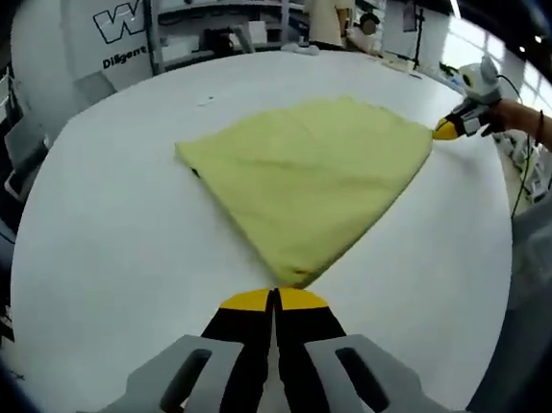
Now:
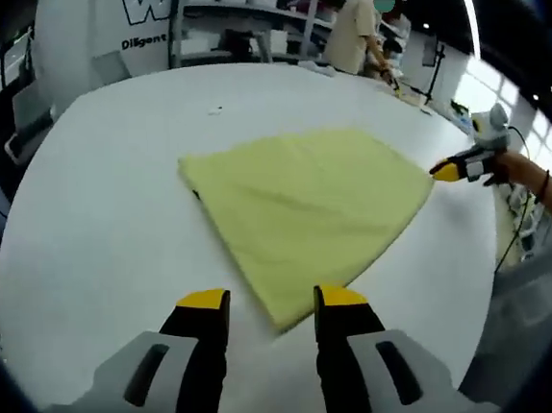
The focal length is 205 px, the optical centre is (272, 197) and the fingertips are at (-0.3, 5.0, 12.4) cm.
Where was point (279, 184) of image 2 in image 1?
[275, 153]
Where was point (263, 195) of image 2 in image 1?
[260, 164]
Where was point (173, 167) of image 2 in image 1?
[170, 153]
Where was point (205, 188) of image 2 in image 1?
[202, 165]
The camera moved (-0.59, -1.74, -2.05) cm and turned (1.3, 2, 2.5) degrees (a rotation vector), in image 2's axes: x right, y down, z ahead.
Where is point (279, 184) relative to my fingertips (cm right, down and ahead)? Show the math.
Match in image 1: (275, 153)
Lens distortion: too large to triangulate
Estimated depth ≈ 24.0 cm
Right of the camera = (x - centre x) * depth / focal length = (279 - 272) * 24.0 / 205 = 0.8 cm
Down from the camera = (y - centre y) * depth / focal length = (184 - 197) * 24.0 / 205 = -1.5 cm
From the fingertips = (right, down, depth) - fingertips = (0.8, -1.5, 24.0) - (-0.3, 5.0, 12.4) = (1.1, -6.5, 11.6) cm
Would closing now pinch that exact spot? no
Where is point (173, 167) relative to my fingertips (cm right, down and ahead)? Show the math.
Match in image 1: (170, 153)
Lens distortion: too large to triangulate
Estimated depth ≈ 27.8 cm
Right of the camera ≈ -14.9 cm
Down from the camera ≈ -4.5 cm
From the fingertips = (right, down, depth) - fingertips = (-14.9, -4.5, 27.8) - (-0.3, 5.0, 12.4) = (-14.6, -9.5, 15.4) cm
Would closing now pinch that exact spot? no
